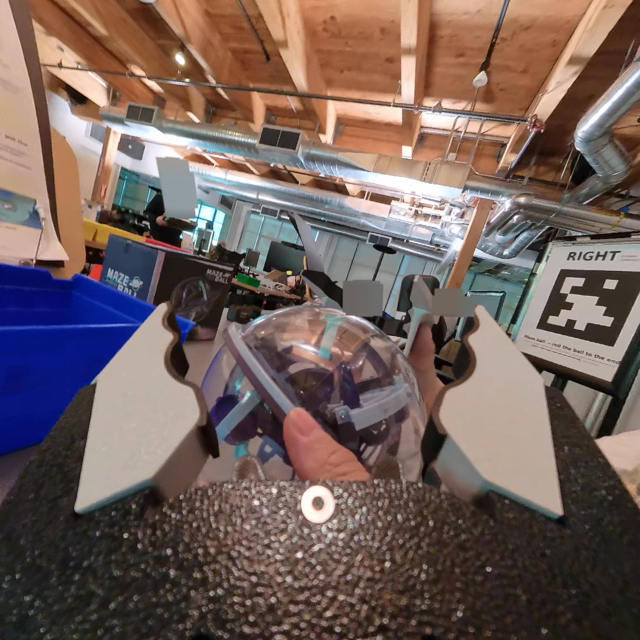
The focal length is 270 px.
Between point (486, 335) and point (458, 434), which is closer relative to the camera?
point (458, 434)

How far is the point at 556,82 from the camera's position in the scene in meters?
2.170

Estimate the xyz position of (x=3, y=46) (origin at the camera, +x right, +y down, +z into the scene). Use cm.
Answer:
(-41.3, -35.7, 35.0)

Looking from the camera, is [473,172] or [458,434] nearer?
[458,434]

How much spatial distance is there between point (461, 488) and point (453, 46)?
12.466ft

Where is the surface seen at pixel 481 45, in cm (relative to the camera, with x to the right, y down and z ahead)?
(147.6, -250.0, 244.9)

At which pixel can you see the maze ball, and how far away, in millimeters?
[311,388], 145 millimeters

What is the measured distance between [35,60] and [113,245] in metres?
0.261

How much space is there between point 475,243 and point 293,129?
302.4cm

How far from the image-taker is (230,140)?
4.233 m

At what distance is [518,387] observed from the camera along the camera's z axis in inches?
3.12

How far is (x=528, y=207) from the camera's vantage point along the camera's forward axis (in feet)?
9.755

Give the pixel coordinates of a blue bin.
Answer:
[52,346]

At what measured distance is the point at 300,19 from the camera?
269.1cm

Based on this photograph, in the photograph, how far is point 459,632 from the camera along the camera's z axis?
3.7cm

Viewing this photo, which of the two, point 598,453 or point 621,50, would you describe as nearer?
point 598,453

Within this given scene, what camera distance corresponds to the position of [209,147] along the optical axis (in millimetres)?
4588

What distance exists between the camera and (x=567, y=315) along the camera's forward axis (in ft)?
2.001

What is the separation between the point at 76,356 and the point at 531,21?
3.623 meters
